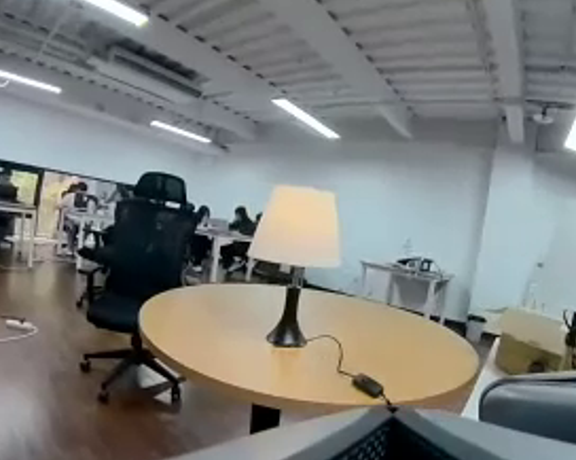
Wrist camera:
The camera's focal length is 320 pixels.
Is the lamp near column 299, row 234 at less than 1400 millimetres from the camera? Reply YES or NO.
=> YES.
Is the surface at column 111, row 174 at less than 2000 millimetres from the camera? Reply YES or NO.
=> NO.
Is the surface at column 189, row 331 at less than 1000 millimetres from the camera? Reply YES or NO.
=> YES.
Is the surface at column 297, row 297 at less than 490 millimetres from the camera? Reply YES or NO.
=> NO.
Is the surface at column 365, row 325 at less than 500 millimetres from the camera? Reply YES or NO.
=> NO.
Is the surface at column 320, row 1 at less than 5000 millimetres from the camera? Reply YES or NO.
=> YES.
